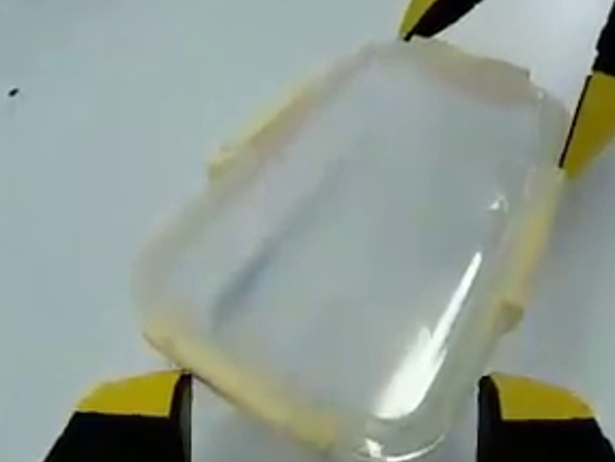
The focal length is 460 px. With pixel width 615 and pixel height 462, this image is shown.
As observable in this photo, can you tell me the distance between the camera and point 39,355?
0.193 m

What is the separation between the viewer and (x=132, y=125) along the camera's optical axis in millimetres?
294

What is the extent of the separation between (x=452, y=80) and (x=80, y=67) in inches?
12.74

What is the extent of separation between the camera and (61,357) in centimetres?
19.3

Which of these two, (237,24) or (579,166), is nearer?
(579,166)

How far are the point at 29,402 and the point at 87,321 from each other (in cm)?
5.3

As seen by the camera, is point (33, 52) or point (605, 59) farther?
point (33, 52)

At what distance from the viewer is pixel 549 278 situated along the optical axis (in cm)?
19.9

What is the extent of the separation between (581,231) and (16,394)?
11.85 inches

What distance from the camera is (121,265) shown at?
225 millimetres

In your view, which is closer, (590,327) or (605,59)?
(605,59)

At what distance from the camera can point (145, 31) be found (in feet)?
1.257

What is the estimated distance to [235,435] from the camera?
0.170 m

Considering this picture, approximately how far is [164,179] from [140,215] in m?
0.028

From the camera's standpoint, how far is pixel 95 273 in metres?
0.222

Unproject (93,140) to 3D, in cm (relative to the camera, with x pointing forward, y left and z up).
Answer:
(28.8, 15.0, 5.8)

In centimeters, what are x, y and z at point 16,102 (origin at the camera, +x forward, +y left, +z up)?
(33.3, 26.1, 10.3)
